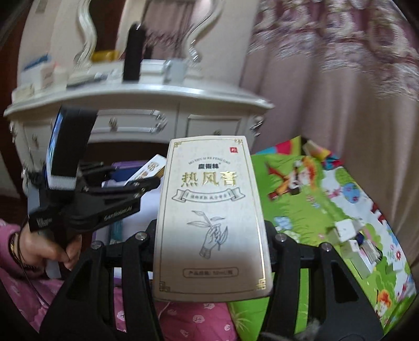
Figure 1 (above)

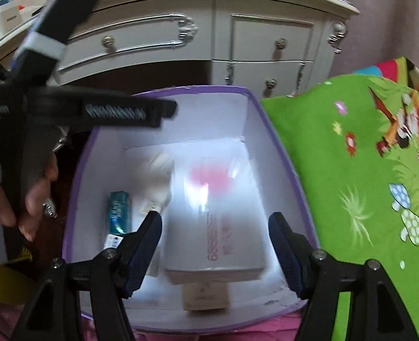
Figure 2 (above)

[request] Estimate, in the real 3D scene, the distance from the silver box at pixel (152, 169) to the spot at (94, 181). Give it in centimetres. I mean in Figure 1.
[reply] 8.6
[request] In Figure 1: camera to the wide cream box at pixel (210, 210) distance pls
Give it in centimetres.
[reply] 7.6
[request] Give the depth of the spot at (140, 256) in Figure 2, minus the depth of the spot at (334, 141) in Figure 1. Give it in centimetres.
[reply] -48.3
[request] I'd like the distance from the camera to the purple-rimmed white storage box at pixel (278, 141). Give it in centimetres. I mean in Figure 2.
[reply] 22.8
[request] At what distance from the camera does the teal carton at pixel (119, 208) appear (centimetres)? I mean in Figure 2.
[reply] 26.8
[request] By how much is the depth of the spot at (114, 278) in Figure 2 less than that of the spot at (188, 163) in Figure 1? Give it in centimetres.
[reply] 2.5
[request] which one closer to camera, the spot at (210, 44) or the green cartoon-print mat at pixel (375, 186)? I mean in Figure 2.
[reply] green cartoon-print mat at pixel (375, 186)
